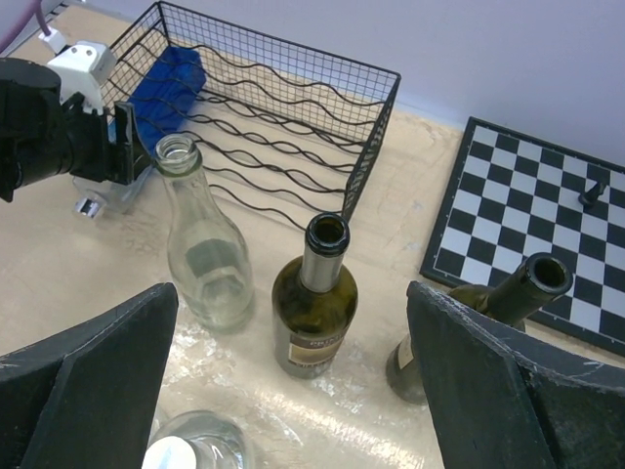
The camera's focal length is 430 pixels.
what depth is the bottle at column 312, row 290 at
(in cm)
Approximately 32 cm
Which way to the bottle at column 312, row 290 from the tool tip, left or right?
Right
